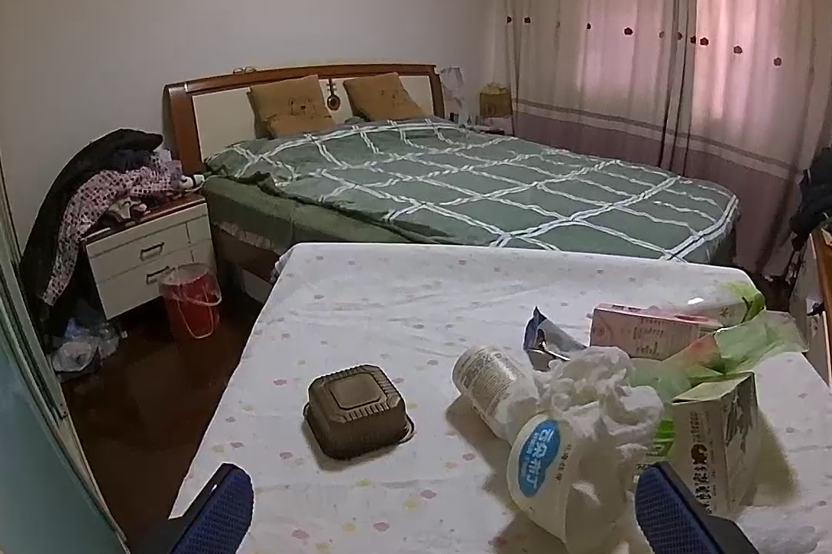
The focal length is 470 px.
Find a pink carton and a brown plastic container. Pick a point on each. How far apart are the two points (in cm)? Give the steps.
Pink carton: pixel (649, 328), depth ~ 39.5 cm
Brown plastic container: pixel (358, 413), depth ~ 31.6 cm
Offset in the image plane ~ 25.2 cm
Depth offset = 39.5 - 31.6 = 7.9 cm
Straight-line distance = sqrt(offset in the image plane**2 + depth offset**2) = sqrt(25.2**2 + 7.9**2) = 26.4 cm
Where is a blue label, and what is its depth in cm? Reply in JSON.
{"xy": [538, 473], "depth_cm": 23.7}
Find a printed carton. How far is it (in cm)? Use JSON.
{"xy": [721, 442], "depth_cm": 21.8}
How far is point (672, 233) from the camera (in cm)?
130.9
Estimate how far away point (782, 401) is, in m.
0.37
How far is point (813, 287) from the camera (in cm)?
136.7
